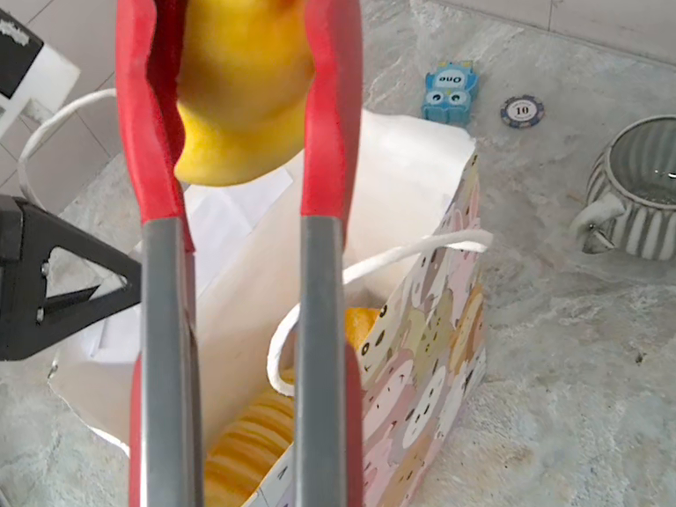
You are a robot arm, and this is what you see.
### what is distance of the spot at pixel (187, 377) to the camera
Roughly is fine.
Approximately 8 cm.

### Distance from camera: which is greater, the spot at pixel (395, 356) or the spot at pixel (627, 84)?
It's the spot at pixel (627, 84).

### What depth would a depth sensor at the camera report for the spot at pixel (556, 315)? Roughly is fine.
Close to 52 cm.

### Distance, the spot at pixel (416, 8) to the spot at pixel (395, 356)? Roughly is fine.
Roughly 57 cm in a straight line.

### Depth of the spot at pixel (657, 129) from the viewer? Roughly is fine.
Close to 51 cm.

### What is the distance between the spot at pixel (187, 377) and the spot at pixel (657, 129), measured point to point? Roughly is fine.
That's roughly 52 cm.

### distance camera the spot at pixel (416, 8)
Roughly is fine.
Roughly 74 cm from the viewpoint.

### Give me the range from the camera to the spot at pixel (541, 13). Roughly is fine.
70 cm.

